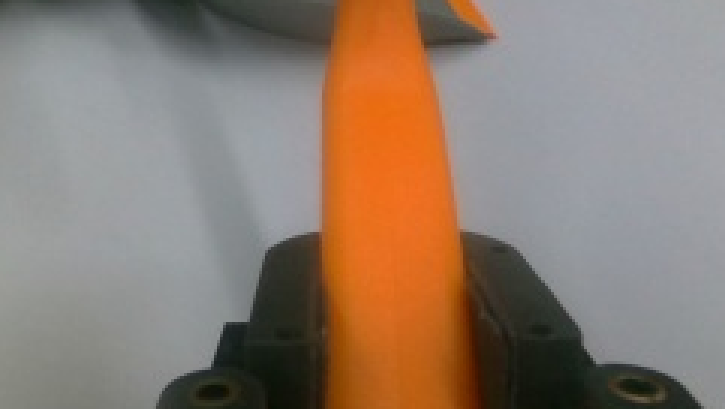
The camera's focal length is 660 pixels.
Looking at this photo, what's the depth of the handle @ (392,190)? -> approximately 3.6 in
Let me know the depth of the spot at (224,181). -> approximately 9.4 in
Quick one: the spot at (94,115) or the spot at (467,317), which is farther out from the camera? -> the spot at (94,115)
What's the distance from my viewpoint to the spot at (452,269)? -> approximately 3.6 in
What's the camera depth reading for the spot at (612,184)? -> approximately 9.9 in
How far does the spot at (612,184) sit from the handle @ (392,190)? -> approximately 7.2 in
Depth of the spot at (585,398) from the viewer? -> approximately 2.7 in
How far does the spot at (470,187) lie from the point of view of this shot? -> approximately 9.7 in
